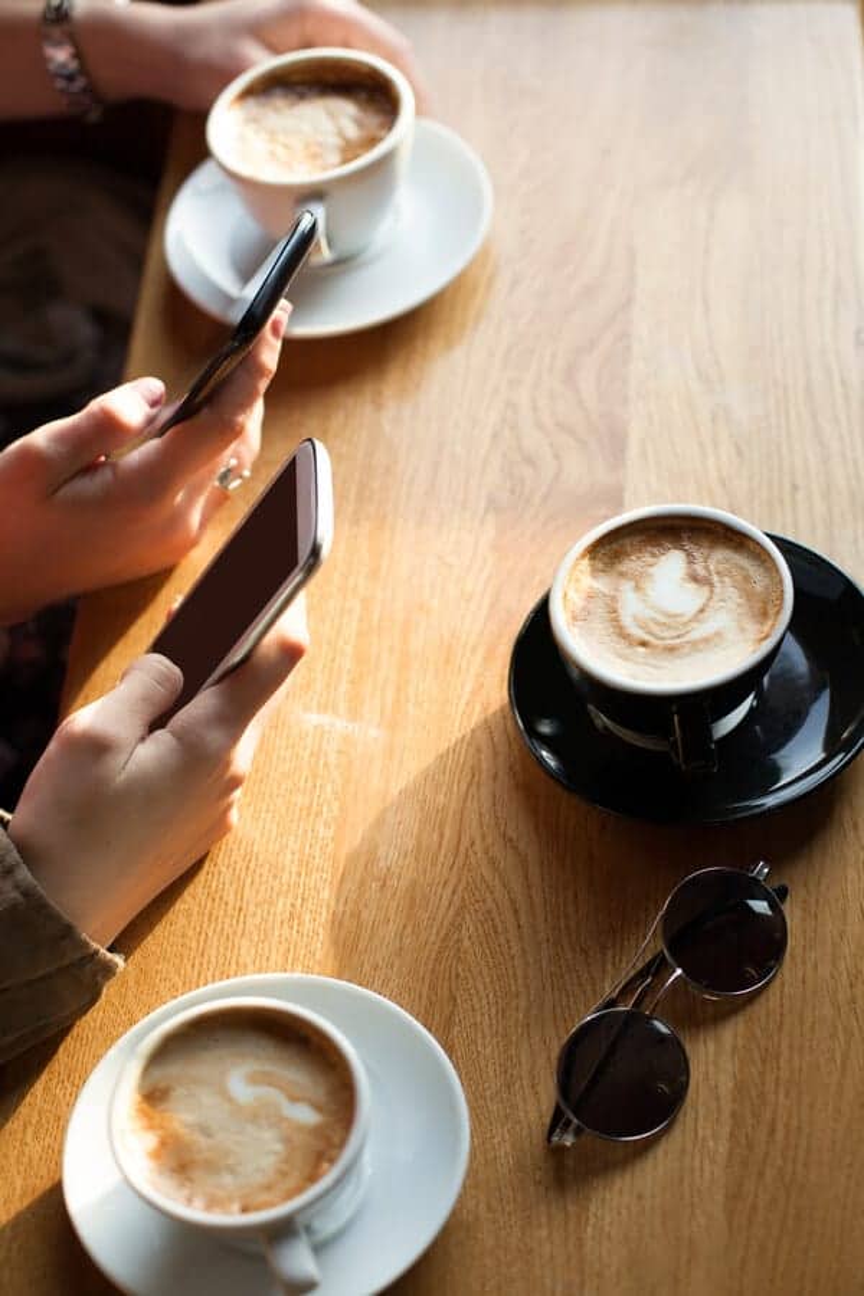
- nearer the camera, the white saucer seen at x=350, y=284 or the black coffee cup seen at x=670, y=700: The black coffee cup.
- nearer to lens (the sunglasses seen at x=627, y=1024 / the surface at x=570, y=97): The sunglasses seen at x=627, y=1024.
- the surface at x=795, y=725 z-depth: 86.8 cm.
